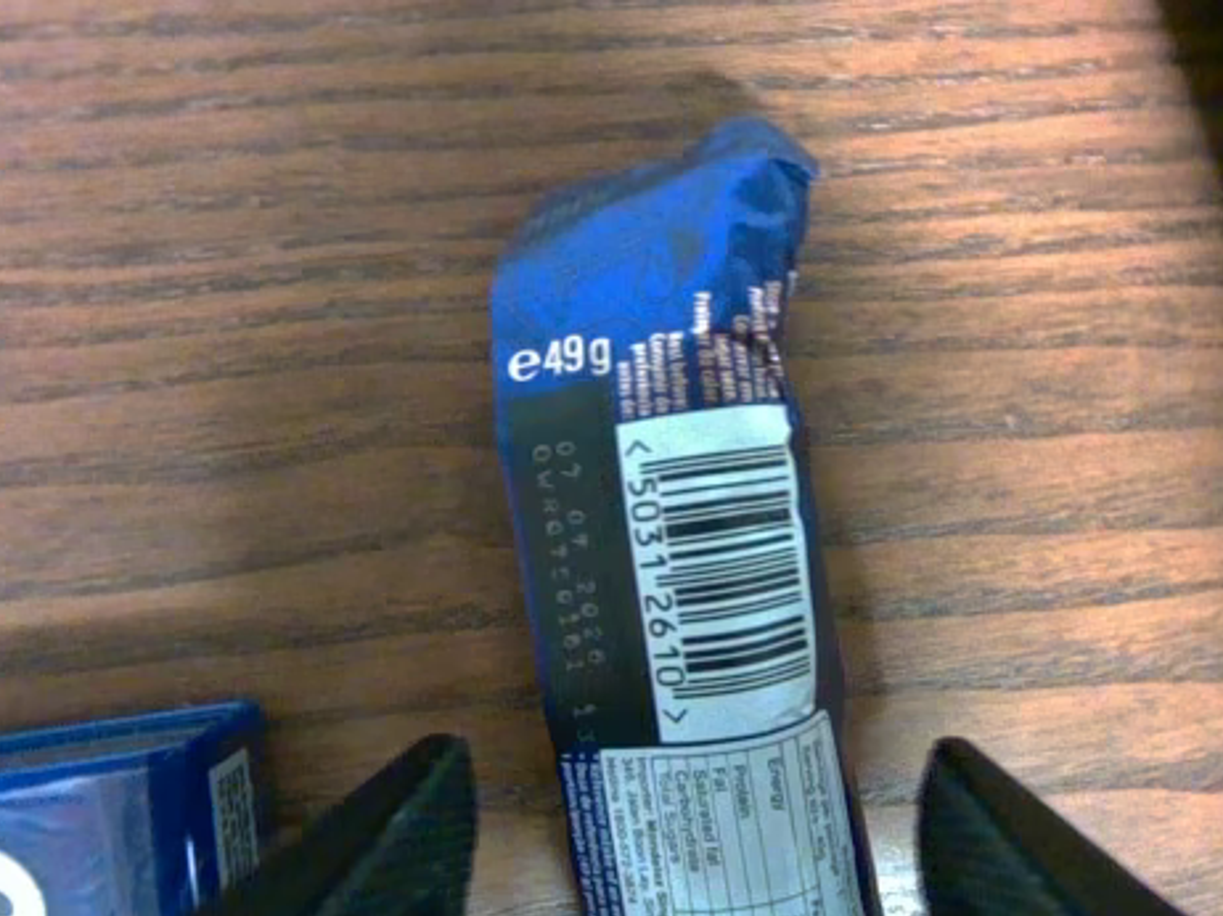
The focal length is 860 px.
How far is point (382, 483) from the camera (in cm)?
10.3
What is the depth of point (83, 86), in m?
0.100
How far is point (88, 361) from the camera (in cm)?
10.0
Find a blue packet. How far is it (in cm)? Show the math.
Position in the image: (649, 440)
Opposite edges: (521, 561), (817, 534)
Span in the image = sqrt((817 - 521)^2 + (561 - 534)^2) = 297 px
Actual span ≈ 2.9 cm
Distance = focal length * actual span / span in the image = 860 * 2.9 / 297 = 8.4 cm
